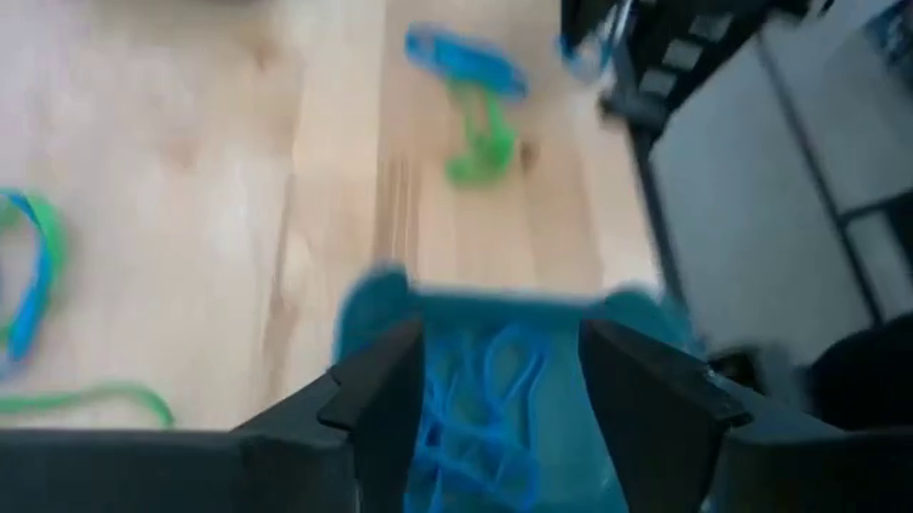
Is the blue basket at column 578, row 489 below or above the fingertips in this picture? Below.
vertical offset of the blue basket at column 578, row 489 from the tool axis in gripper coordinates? Down: 12.2cm.
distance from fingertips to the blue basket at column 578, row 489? 14.9cm.
